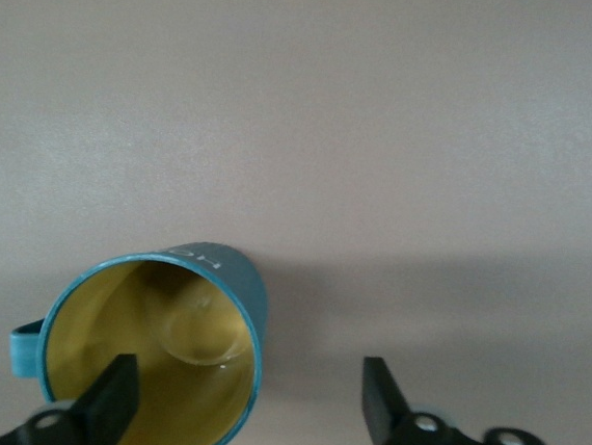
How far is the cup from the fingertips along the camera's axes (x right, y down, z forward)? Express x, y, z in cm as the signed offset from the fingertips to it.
-4.7, -0.8, 7.8
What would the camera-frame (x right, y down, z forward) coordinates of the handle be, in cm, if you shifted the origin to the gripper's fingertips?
-9.3, -1.3, -0.2
